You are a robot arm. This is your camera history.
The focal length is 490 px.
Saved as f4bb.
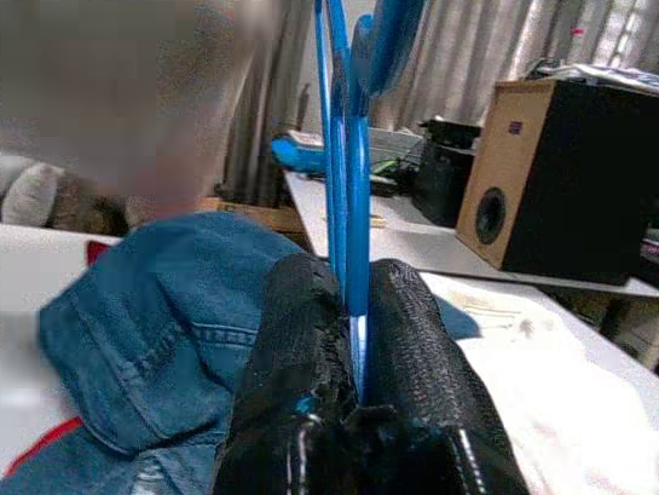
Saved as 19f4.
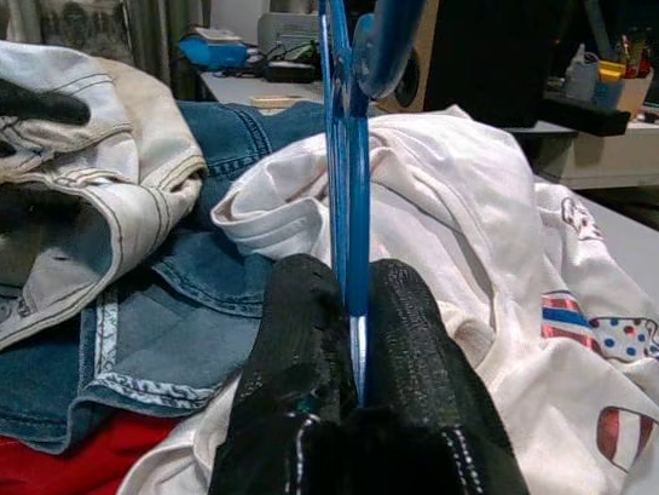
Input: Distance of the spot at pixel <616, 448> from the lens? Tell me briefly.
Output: About 0.244 m.
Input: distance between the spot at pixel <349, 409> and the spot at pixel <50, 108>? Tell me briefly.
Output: About 0.263 m.
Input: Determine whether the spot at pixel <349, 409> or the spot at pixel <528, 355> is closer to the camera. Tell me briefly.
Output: The spot at pixel <349, 409> is the nearer one.
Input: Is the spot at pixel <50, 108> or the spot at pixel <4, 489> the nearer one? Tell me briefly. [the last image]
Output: Closer: the spot at pixel <4, 489>
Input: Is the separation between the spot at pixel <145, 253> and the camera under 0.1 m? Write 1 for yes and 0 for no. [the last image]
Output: 0
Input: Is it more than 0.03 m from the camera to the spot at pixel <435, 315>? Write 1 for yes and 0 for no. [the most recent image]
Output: 1
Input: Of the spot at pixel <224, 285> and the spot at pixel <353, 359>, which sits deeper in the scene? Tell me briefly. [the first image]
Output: It's the spot at pixel <224, 285>.
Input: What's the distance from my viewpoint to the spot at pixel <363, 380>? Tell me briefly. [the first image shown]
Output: Maybe 0.068 m.
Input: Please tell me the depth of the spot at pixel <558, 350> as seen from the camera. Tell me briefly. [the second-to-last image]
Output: It's about 0.289 m away.
